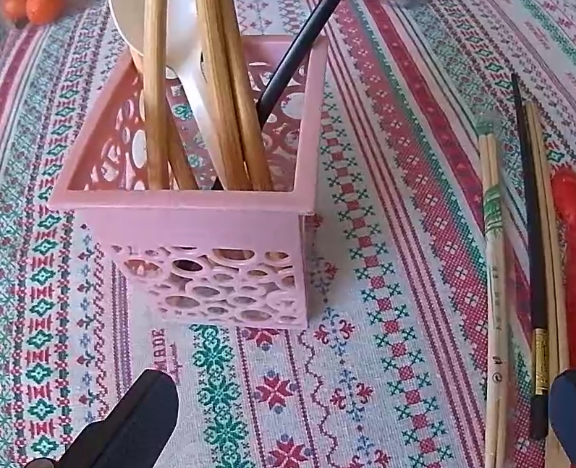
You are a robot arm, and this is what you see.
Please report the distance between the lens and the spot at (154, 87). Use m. I'd say 0.142m.
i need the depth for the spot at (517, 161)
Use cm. Depth: 24.2cm.
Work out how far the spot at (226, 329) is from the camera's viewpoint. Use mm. The spot at (226, 329) sits about 198mm away.
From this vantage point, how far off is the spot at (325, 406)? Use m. The camera is 0.178m from the spot at (325, 406).
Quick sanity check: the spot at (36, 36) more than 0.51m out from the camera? no
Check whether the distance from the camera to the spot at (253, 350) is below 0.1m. no
